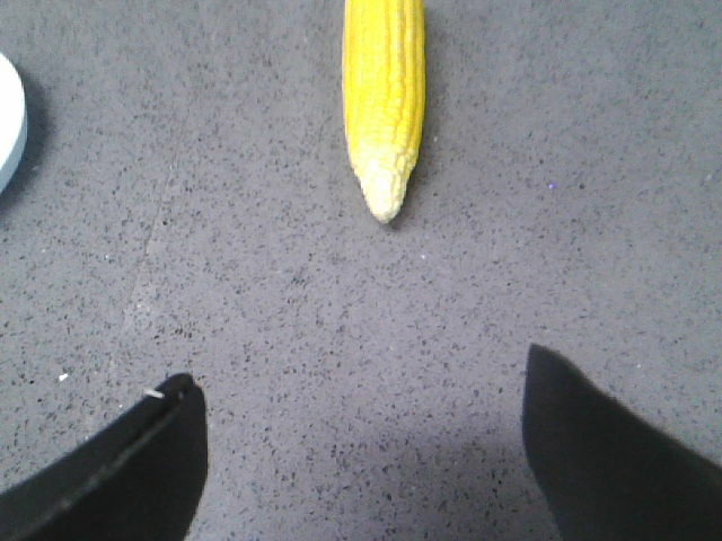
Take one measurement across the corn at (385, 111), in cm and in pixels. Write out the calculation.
Real size: about 4.3 cm
Edge pixels: (344, 111), (423, 111)
Size in the image = 423 - 344 = 79 px
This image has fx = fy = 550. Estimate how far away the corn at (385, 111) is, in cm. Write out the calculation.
Depth = focal length * real size / size in the image = 550 * 4.3 / 79 = 29.9 cm
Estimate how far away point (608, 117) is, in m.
0.343
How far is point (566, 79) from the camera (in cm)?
36.0
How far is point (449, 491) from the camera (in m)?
0.242
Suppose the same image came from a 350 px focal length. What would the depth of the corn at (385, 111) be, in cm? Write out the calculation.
Depth = focal length * real size / size in the image = 350 * 4.3 / 79 = 19.1 cm
